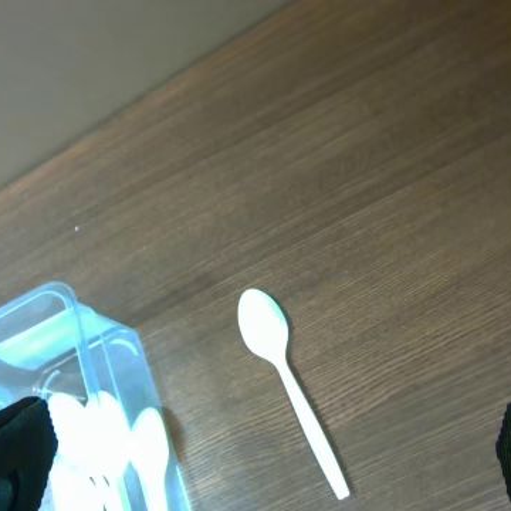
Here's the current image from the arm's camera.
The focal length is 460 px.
To get the tool pointing straight at the white spoon @ (148, 432), which way do I go and by how much? Answer: left by 10.0 cm, down by 20.4 cm
